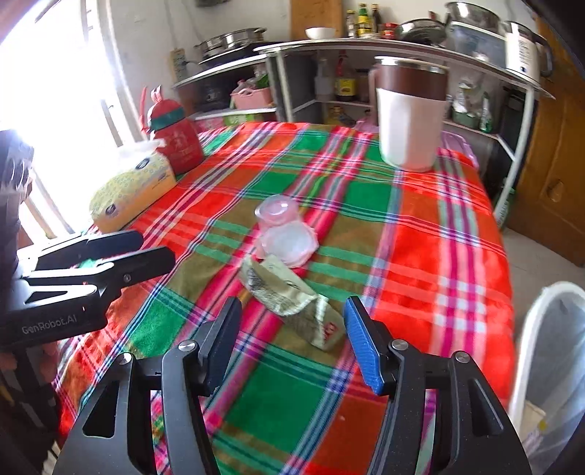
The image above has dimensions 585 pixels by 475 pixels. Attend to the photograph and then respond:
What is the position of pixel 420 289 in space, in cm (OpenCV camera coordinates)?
(8.8, 3.0, 13.3)

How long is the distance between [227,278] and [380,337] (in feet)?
0.397

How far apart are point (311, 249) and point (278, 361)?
0.084 m

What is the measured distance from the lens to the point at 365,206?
19.8 cm

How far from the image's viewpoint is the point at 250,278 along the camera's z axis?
0.483 ft

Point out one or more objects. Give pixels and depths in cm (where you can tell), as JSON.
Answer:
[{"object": "clear lid", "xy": [289, 243]}, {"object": "liner", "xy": [556, 351]}, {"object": "crumpled pale green wrapper", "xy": [293, 292], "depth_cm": 13.9}, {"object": "plaid tablecloth", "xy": [421, 238], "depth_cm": 16.3}]

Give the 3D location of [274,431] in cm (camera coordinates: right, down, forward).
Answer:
(-0.9, 10.1, 9.1)

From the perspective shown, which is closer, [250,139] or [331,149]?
[331,149]

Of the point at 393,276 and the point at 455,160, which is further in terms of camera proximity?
the point at 455,160

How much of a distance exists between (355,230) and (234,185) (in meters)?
0.158

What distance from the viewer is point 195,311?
0.492 ft

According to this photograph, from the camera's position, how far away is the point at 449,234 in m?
0.161

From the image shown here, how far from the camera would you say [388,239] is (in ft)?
0.544

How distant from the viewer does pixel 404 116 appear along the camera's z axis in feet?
0.614

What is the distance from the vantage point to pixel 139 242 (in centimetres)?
16.5

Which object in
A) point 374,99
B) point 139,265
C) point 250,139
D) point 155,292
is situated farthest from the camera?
point 250,139

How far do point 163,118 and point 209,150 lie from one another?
4.40 inches

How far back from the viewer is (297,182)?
0.790ft
